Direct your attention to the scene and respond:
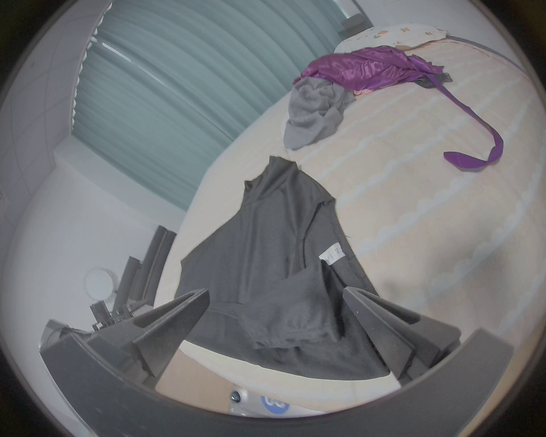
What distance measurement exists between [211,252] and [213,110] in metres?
1.53

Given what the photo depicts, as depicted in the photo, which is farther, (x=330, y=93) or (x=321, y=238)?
(x=330, y=93)

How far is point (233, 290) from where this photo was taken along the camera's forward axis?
26.1 centimetres

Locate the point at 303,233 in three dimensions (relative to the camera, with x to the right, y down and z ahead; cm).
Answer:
(4.6, 2.2, 21.9)

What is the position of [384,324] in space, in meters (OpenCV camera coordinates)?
(0.047, 0.044, 0.044)

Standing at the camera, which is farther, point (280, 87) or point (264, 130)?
point (280, 87)

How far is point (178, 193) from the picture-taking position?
217.3 cm

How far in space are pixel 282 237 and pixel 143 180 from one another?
2749 mm

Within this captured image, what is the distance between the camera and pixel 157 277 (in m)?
1.67

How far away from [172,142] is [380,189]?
2.11 m

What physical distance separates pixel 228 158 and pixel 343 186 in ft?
3.06

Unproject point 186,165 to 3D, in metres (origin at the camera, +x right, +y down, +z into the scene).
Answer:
(-1.170, -0.724, 1.761)

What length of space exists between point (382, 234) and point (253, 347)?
0.745 feet

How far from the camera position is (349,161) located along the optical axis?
226 mm

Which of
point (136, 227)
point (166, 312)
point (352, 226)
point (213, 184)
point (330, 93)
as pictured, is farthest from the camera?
point (136, 227)

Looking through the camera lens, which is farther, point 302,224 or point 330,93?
point 330,93

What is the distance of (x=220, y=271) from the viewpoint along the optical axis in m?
0.32

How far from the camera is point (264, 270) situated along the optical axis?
0.771 ft

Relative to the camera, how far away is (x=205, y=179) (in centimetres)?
122.5

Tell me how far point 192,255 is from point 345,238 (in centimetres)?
52.8

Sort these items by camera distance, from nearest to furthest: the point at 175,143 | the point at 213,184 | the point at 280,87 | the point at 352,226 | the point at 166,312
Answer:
the point at 166,312, the point at 352,226, the point at 213,184, the point at 280,87, the point at 175,143

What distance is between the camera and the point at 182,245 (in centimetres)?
70.3

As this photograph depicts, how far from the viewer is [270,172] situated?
331 millimetres
